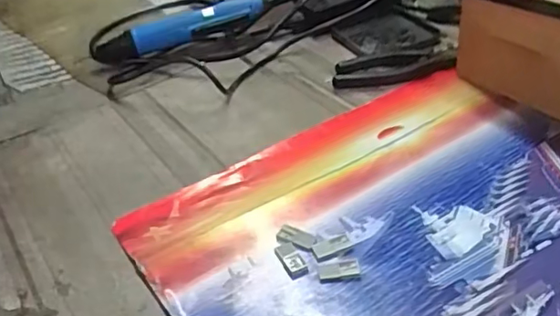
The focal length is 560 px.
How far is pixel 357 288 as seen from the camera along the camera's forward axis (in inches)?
15.14

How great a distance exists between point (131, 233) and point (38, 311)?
87mm

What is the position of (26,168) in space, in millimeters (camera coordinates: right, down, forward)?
(-242, 10, 539)

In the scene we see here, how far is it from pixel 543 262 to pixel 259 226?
0.670 feet

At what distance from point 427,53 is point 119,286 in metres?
0.409

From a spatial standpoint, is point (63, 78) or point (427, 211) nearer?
point (427, 211)

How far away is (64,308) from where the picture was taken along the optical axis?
393 millimetres

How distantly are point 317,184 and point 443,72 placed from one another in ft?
0.744

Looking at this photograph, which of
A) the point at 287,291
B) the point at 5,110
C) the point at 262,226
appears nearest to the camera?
the point at 287,291

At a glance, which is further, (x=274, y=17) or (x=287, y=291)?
(x=274, y=17)

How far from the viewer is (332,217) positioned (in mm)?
440

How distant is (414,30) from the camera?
69.0cm

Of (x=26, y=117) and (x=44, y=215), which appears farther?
(x=26, y=117)

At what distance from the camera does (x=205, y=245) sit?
428mm

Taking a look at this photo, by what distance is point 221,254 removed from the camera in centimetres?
42.0

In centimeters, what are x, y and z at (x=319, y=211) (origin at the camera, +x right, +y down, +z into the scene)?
(3.1, 4.2, 44.7)

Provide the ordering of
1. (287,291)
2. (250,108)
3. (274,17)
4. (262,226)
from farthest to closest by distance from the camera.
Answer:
1. (274,17)
2. (250,108)
3. (262,226)
4. (287,291)

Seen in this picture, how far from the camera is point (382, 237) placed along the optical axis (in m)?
0.423

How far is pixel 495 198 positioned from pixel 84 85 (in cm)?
47.8

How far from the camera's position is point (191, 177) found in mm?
505

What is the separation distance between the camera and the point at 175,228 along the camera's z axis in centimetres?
44.5

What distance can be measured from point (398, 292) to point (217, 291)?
0.406 ft

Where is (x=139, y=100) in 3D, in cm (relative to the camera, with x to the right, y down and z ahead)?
(-15.8, -6.4, 63.0)
